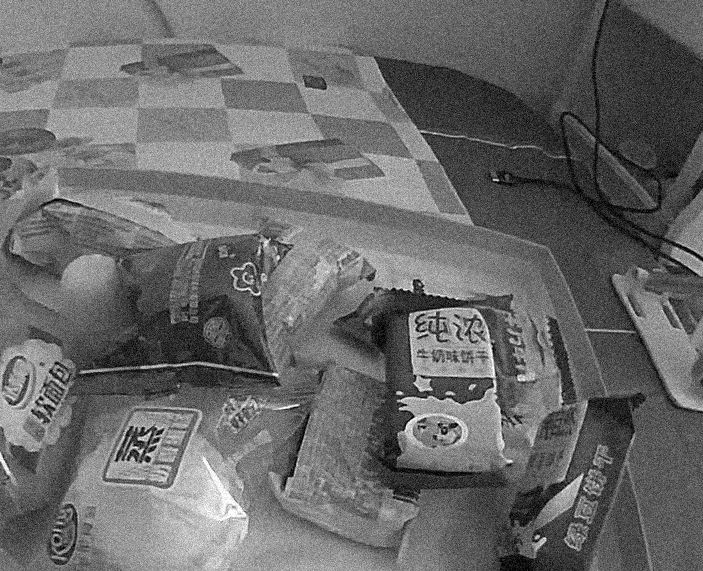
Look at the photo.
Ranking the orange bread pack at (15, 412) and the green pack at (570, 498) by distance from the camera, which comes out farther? the green pack
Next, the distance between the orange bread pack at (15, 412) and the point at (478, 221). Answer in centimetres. about 32.4 cm
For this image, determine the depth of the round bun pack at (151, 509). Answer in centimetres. about 15.1 cm
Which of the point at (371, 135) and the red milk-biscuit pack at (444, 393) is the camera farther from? the point at (371, 135)
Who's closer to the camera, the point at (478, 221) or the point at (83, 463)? the point at (83, 463)
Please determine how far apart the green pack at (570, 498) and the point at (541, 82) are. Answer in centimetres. about 60.3 cm
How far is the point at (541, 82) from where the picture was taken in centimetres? about 67.7 cm
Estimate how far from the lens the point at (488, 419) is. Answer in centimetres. about 19.6 cm
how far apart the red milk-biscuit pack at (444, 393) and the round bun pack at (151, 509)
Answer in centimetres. about 10.5 cm
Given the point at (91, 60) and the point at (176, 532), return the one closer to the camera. the point at (176, 532)
